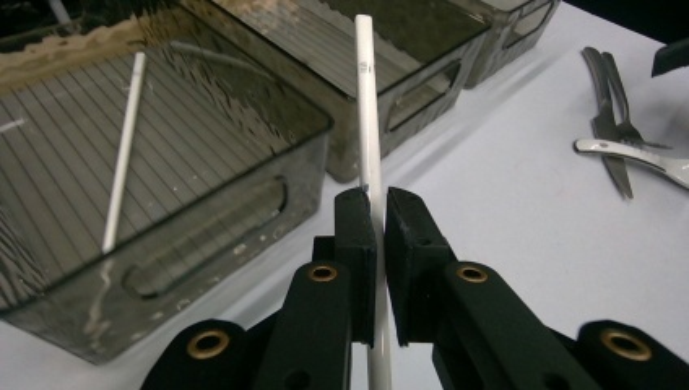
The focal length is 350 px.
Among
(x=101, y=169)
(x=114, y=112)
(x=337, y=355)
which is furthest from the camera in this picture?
(x=114, y=112)

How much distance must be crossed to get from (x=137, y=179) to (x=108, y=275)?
125mm

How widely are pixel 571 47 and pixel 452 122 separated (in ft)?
0.747

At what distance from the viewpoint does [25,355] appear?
0.575 feet

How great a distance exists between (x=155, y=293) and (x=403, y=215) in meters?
0.135

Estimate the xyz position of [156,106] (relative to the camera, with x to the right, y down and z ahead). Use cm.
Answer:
(-15.1, -7.2, 28.3)

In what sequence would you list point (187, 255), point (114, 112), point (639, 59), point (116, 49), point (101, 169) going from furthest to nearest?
1. point (639, 59)
2. point (116, 49)
3. point (114, 112)
4. point (101, 169)
5. point (187, 255)

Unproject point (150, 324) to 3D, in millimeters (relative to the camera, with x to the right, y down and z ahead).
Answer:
(-100, 66, 180)

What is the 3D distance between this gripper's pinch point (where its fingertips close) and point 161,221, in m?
0.086

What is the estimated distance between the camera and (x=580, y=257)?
0.246 m

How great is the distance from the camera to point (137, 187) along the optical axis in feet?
0.777

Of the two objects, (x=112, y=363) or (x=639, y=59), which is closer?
(x=112, y=363)

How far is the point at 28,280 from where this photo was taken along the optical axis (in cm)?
18.4

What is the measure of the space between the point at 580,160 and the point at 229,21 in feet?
0.990

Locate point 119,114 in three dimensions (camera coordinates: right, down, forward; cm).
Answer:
(-17.6, -6.3, 27.3)

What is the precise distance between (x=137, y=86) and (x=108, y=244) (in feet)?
0.487

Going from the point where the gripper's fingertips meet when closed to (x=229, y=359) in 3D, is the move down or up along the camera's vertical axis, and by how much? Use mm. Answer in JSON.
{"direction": "down", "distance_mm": 18}

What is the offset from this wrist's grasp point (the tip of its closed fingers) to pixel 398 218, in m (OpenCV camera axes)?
(0.004, -0.002, -0.025)

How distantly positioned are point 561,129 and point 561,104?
38mm

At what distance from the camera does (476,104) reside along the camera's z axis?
332 millimetres

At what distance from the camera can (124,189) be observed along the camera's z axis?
23.5cm

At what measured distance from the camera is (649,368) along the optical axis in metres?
0.051

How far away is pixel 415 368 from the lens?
192 millimetres

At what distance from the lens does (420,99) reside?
0.918ft

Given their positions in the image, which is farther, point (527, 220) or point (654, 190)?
point (654, 190)

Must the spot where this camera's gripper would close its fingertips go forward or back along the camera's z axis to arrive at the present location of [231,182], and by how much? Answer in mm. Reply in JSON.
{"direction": "forward", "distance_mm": 41}
